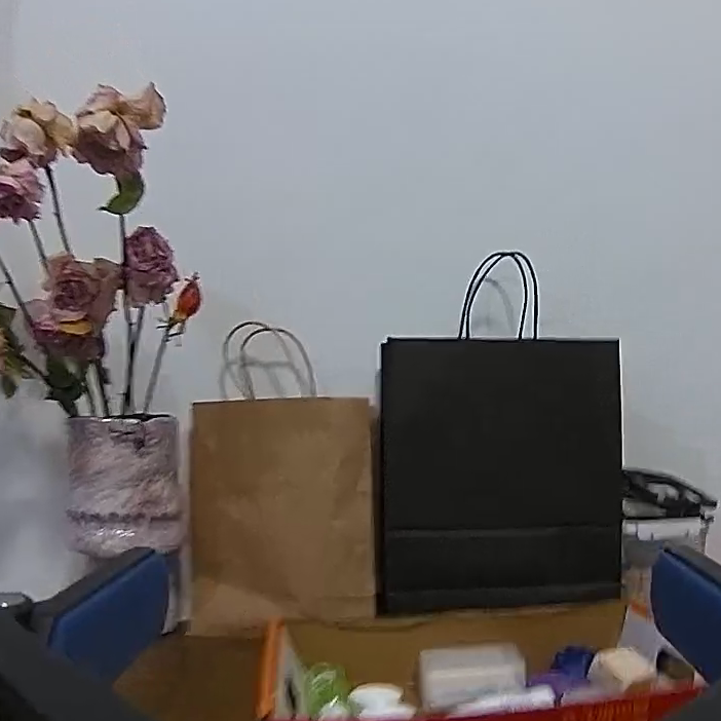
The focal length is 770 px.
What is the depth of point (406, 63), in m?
0.91
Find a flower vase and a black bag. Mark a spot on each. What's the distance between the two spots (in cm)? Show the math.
Flower vase: at (121, 459), depth ≈ 73.9 cm
Black bag: at (498, 501), depth ≈ 77.6 cm
Difference across the image ≈ 38.7 cm
Depth difference = 77.6 - 73.9 = 3.7 cm
Distance = √(difference across the image² + depth difference²) = √(38.7² + 3.7²) = 38.9 cm
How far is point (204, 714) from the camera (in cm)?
56.2
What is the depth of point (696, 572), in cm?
12.4
